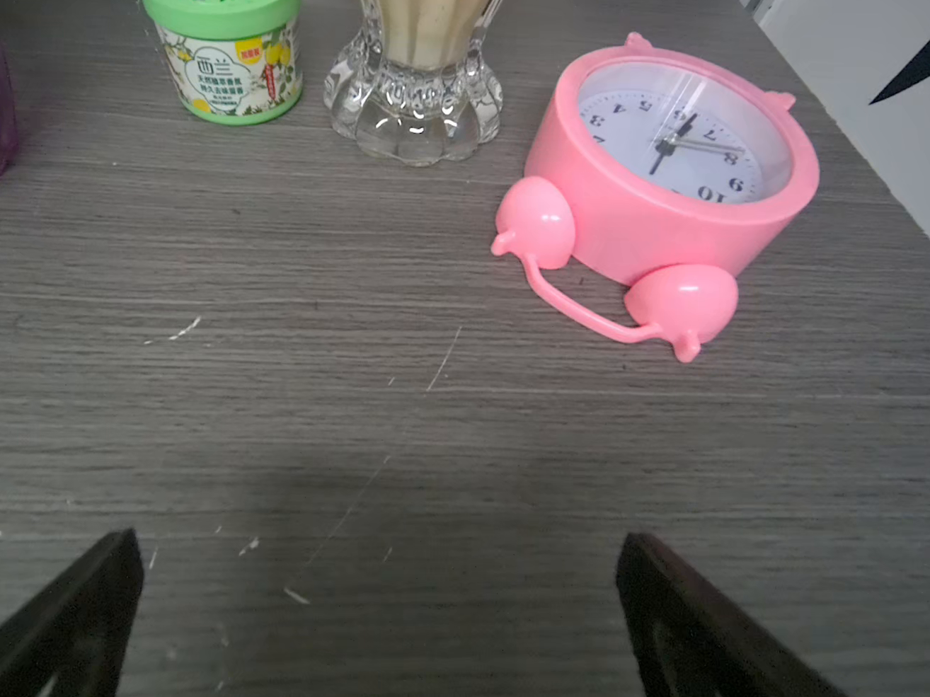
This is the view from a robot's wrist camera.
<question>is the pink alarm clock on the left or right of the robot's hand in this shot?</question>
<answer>Right</answer>
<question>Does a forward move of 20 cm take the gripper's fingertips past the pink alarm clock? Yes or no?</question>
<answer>Yes</answer>
